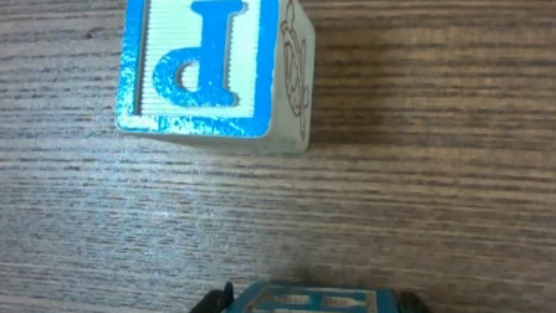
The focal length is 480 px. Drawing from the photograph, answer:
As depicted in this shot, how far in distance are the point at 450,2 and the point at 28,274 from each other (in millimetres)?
125

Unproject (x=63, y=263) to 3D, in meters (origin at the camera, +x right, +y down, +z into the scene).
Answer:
(-0.054, 0.027, 0.126)

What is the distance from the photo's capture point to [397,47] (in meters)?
0.107

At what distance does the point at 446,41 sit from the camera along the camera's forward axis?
10.4cm

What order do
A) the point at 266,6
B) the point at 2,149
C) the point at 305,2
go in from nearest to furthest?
the point at 266,6 < the point at 305,2 < the point at 2,149

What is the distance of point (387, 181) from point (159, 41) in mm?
56

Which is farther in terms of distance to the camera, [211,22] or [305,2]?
[305,2]

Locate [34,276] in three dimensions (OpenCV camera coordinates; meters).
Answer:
(-0.063, 0.031, 0.129)

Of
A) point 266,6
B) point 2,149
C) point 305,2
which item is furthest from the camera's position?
point 2,149

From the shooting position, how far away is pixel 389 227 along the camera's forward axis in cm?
10.4

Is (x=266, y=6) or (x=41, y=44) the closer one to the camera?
(x=266, y=6)

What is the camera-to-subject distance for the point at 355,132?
0.355ft

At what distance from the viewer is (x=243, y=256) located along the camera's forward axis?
0.371 ft

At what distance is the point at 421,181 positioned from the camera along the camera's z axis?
103 mm

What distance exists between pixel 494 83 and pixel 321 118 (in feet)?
0.128

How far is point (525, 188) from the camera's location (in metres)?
0.097

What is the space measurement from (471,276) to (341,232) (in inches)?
1.14

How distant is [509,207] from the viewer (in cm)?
9.8

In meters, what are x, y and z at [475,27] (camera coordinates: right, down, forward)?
(0.044, -0.029, 0.102)

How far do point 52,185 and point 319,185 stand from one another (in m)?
0.071

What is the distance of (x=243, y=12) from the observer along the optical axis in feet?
0.273

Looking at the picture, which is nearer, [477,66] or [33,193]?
[477,66]
